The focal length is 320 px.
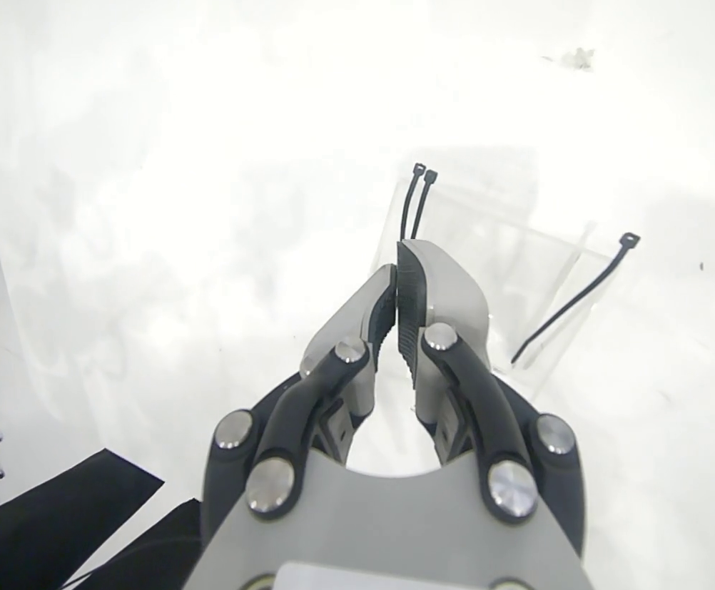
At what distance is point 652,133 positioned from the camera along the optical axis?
11.3 centimetres

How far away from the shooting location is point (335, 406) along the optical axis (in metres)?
0.082

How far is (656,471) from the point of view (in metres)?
0.158

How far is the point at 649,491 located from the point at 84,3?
468 millimetres

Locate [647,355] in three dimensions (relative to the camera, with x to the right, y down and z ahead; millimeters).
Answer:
(142, 29, 142)

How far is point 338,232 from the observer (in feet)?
0.643

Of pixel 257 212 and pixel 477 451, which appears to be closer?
pixel 477 451

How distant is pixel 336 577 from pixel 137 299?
0.315 metres

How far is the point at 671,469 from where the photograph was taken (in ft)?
0.508

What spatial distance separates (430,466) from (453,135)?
208mm

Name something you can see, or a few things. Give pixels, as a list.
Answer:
- clear plastic holder (553, 250)

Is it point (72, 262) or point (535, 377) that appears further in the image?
point (72, 262)

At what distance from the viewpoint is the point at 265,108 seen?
191 millimetres

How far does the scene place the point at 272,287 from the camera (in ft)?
0.766

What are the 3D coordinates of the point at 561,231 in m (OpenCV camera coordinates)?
(0.100, -0.031, 0.141)

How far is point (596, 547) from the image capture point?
187 millimetres

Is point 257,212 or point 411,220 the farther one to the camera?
point 257,212

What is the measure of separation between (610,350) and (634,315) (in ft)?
0.069
